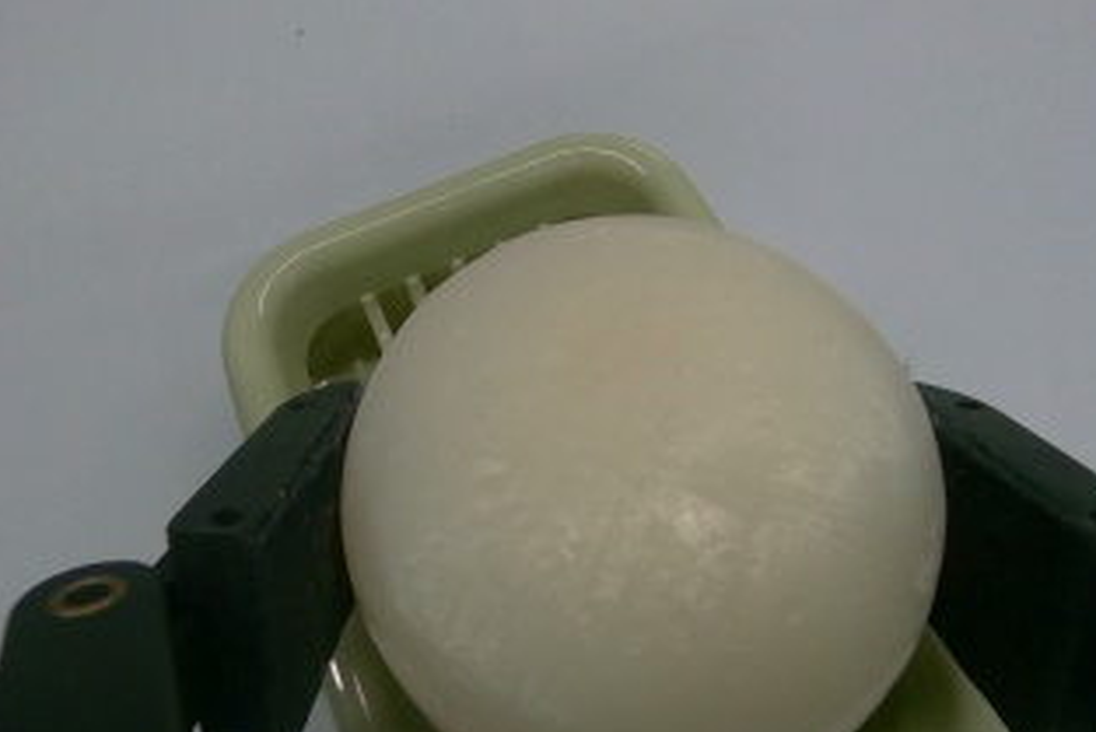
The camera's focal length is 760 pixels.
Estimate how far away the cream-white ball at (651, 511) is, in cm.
7.5
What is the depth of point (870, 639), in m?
0.069
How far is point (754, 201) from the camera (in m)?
0.168
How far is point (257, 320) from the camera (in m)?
0.124
